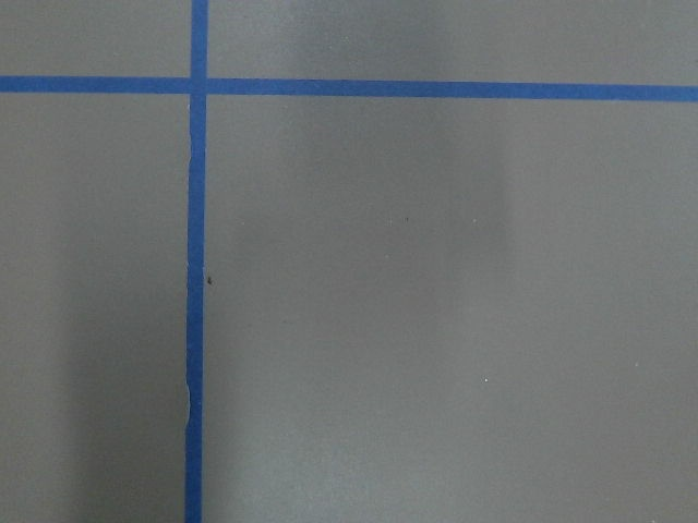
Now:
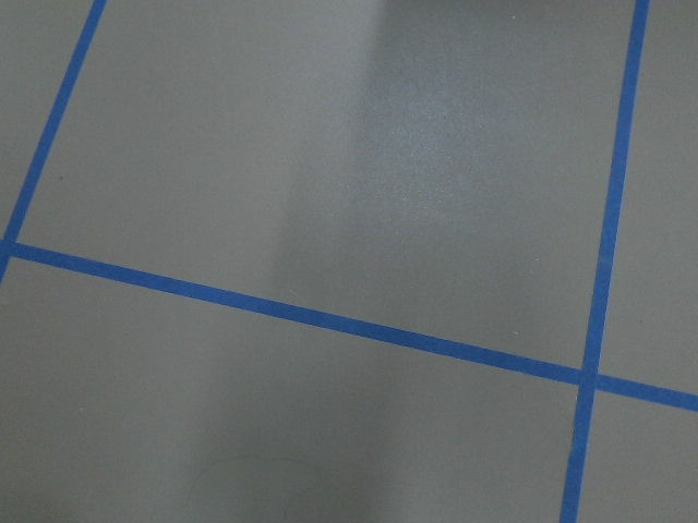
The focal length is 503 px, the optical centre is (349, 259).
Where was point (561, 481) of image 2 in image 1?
[184, 190]
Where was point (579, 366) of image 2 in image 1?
[188, 74]
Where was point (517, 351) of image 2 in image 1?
[120, 71]
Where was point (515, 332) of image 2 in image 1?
[115, 53]
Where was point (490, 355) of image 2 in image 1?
[92, 82]
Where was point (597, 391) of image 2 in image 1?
[208, 96]
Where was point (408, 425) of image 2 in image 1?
[19, 170]
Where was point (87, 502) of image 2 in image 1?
out of view
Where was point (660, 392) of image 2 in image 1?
[272, 84]
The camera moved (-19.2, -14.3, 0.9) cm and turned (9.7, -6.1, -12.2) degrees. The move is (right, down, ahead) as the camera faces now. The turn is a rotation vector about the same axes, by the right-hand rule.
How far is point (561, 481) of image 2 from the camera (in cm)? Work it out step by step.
In image 1: (184, 190)
Lens distortion: small
With the camera's turn undone = (184, 190) rotated by (-9.7, 6.1, 12.2) degrees = (252, 249)
Shift in x = 252 - 561 = -309 px
Pixels from centre = 252 - 349 = -97 px
Depth = (focal length * move right - pixels from centre * move ahead) / shift = (503 * (-19.2) - (-97) * 0.9) / (-309) = (-9657.6 - (-87.3)) / (-309) = -9570.3 / (-309) = 31.0 cm
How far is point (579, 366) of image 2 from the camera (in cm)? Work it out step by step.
In image 1: (188, 74)
Lens distortion: small
With the camera's turn undone = (188, 74) rotated by (-9.7, 6.1, 12.2) degrees = (282, 147)
Shift in x = 282 - 579 = -297 px
Pixels from centre = 282 - 349 = -67 px
Depth = (focal length * move right - pixels from centre * move ahead) / shift = (503 * (-19.2) - (-67) * 0.9) / (-297) = (-9657.6 - (-60.3)) / (-297) = -9597.3 / (-297) = 32.3 cm
